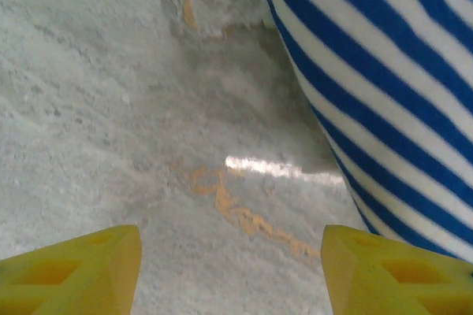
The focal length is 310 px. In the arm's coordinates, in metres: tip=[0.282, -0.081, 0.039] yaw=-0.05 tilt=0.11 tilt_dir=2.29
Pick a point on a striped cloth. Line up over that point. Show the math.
Striped cloth: pixel (374, 12)
Where the gripper would land: (235, 194)
Error right in the picture ~ 0.035 m
Error up in the picture ~ 0.065 m
Picture right, in the arm's axes = (cos(yaw), sin(yaw)) = (cos(-0.05), sin(-0.05)) = (0.999, -0.050)
Picture up, in the arm's axes = (-sin(yaw), cos(yaw)) = (0.050, 0.999)
Move = error right * picture right + error up * picture up = 0.035 * (0.999, -0.050) + 0.065 * (0.050, 0.999) = (0.038, 0.063) m
New position = tip + move = (0.282, -0.081) + (0.038, 0.063) = (0.320, -0.018) m
Distance to move = sqrt(0.038**2 + 0.063**2) = 0.074 m
Lined up already (within 0.02 m)? 0.074 >= 0.02, so no
